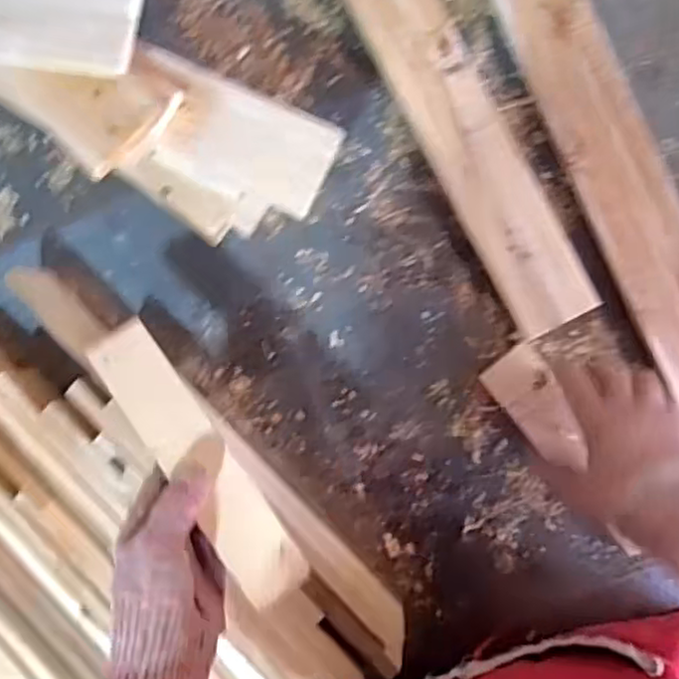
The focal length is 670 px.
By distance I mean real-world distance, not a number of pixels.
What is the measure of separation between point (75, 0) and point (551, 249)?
1.338 feet

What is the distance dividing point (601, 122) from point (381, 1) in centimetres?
21.5

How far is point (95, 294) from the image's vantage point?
0.613 meters

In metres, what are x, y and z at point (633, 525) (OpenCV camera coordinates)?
(0.192, 0.121, 0.447)

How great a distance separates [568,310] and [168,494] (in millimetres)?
358

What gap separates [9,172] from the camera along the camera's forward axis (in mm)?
608

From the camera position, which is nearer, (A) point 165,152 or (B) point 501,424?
(A) point 165,152

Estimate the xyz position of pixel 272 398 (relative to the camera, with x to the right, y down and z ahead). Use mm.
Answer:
(-60, 52, 596)

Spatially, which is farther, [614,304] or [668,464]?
[614,304]

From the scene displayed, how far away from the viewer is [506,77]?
1.911 feet

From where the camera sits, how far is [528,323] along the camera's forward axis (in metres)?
0.577

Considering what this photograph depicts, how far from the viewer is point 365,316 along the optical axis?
1.946 ft

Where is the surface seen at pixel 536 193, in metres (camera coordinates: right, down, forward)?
(0.168, -0.125, 0.575)

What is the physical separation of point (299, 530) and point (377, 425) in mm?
113

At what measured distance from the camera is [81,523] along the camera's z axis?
0.551m

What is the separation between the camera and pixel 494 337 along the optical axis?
23.13 inches

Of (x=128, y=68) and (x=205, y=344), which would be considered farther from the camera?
(x=205, y=344)

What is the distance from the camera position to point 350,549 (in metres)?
0.576

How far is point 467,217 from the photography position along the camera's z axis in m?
0.577

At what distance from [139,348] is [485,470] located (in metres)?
0.309

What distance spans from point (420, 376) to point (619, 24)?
358mm
